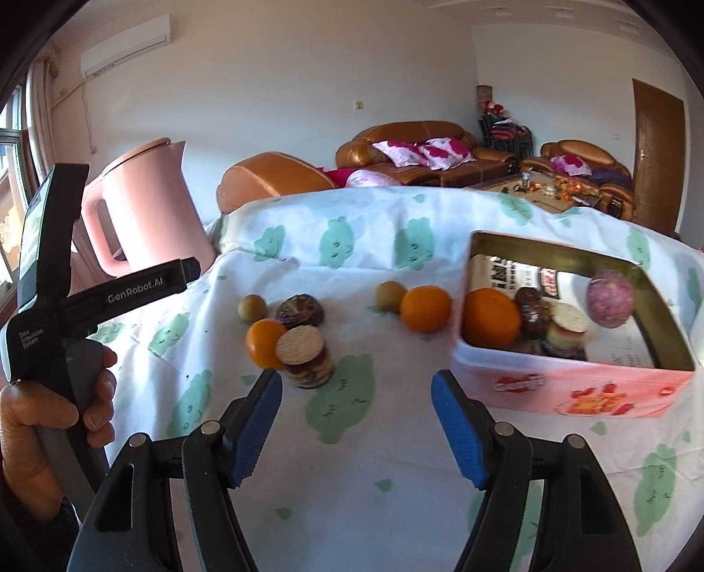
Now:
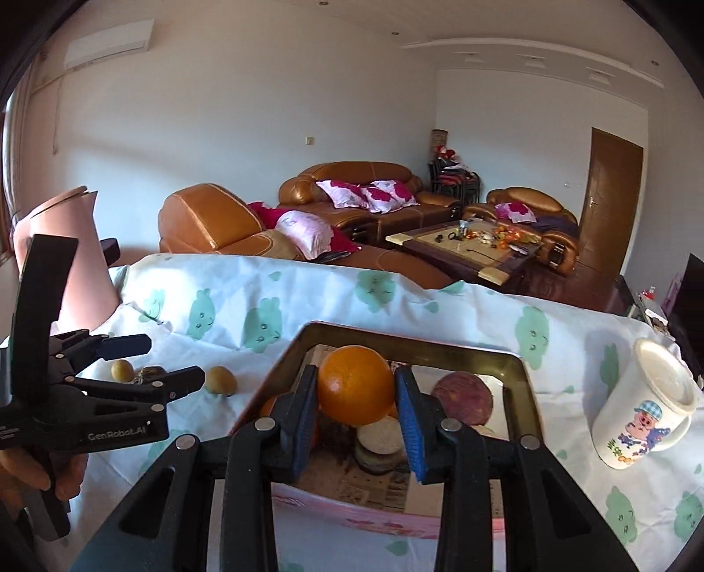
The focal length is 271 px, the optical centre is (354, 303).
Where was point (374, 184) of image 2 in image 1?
[430, 142]
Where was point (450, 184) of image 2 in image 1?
[503, 139]
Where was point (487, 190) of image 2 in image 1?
[540, 144]
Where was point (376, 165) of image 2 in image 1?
[429, 123]
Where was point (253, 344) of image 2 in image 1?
[406, 264]
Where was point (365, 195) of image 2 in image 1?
[423, 153]
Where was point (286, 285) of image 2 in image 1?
[433, 205]
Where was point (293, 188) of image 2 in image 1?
[350, 152]
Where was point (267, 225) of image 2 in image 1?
[338, 184]
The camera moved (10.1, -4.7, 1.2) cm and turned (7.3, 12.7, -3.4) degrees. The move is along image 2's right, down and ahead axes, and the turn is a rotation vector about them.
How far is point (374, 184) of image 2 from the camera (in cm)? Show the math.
Match in image 1: (430, 142)
Lens distortion: too large to triangulate
Depth ≈ 279.5 cm
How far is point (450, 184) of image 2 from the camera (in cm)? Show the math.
Match in image 1: (503, 139)
Lens distortion: too large to triangulate
Depth ≈ 350.3 cm
